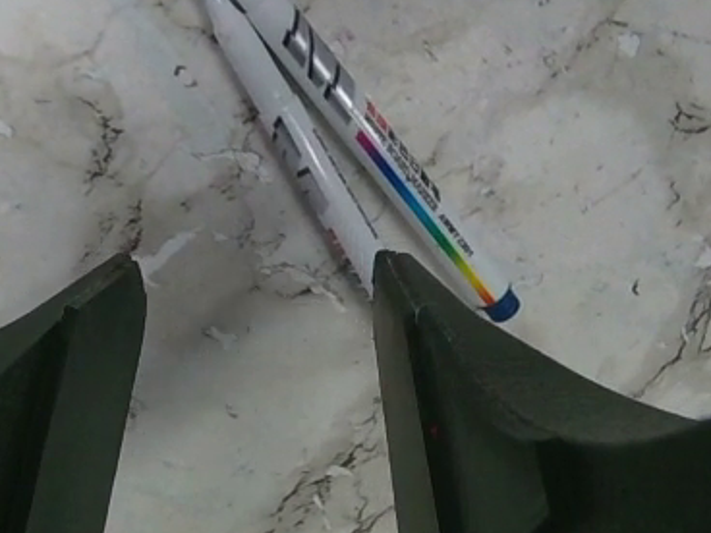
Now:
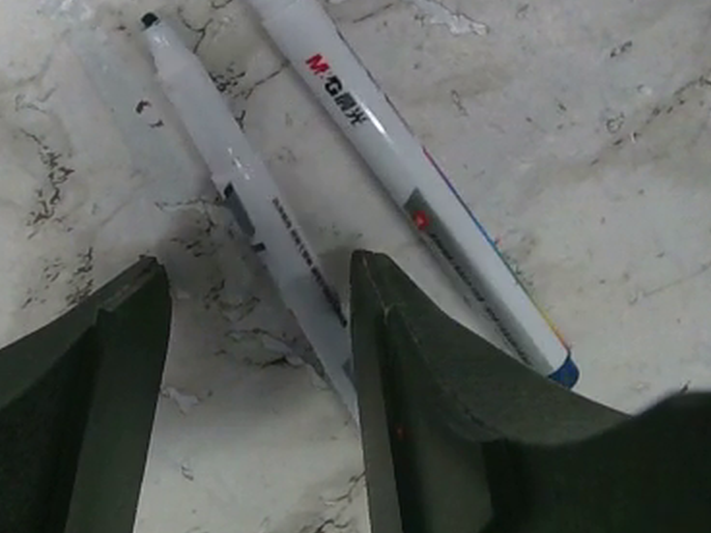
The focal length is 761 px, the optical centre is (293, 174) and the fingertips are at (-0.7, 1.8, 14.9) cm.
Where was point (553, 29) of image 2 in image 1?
out of view
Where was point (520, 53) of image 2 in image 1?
[472, 7]
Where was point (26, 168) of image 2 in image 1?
[82, 132]
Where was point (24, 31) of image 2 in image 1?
[80, 12]
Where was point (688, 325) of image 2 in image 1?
[630, 227]
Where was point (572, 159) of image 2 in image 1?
[522, 91]
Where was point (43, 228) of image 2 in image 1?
[98, 185]
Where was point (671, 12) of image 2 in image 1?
out of view
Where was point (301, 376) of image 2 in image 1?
[324, 304]
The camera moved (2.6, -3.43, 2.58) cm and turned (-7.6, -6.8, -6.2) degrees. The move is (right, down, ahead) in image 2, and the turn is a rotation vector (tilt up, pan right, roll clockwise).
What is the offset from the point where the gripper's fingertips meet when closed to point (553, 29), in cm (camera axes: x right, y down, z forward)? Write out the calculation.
In image 1: out of view, so can't triangulate
Estimated depth ≈ 14.1 cm
Right of the camera = (x − centre x) × depth / focal length = (553 − 293) × 14.1 / 761 = 4.8 cm
Down from the camera = (y − centre y) × depth / focal length = (29 − 174) × 14.1 / 761 = -2.7 cm
From the fingertips = (right, down, depth) − fingertips = (4.8, -2.7, 14.1) − (-0.7, 1.8, 14.9) = (5.5, -4.5, -0.8) cm
Would the fingertips close on that exact spot? no
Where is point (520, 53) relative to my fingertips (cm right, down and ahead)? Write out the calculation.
In image 1: (472, 7)
Lens distortion: small
Without the rotation = (472, 7) rotated by (7.6, 6.8, 6.2) degrees = (604, -84)
Shift in y = -84 − 53 = -137 px
Pixels from centre = -84 − 174 = -258 px
Depth = (focal length × move down − pixels from centre × move ahead) / shift = (761 × (-3.43) − (-258) × 2.58) / (-137) = (-2610.23 − (-665.64)) / (-137) = -1944.59 / (-137) = 14.2 cm
Right of the camera = (x − centre x) × depth / focal length = (520 − 293) × 14.2 / 761 = 4.2 cm
Down from the camera = (y − centre y) × depth / focal length = (53 − 174) × 14.2 / 761 = -2.3 cm
From the fingertips = (right, down, depth) − fingertips = (4.2, -2.3, 14.2) − (-0.7, 1.8, 14.9) = (4.9, -4.1, -0.7) cm
Would the fingertips close on that exact spot? no
